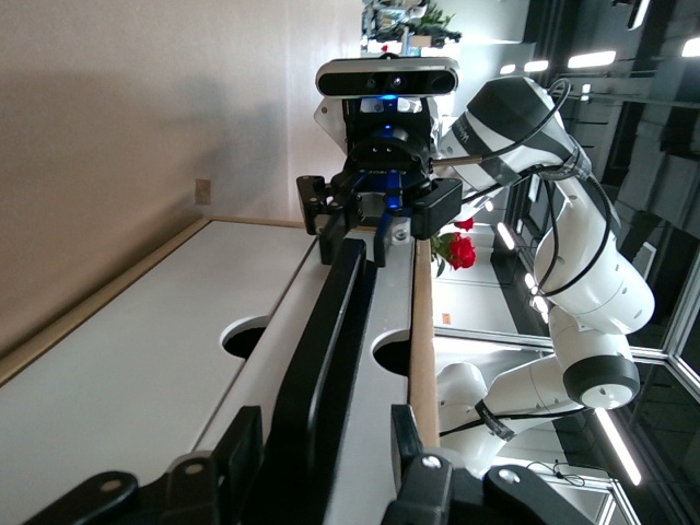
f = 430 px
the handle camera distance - 17.2 cm
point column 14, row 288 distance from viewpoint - 20.6 cm
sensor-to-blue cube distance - blue cube not visible
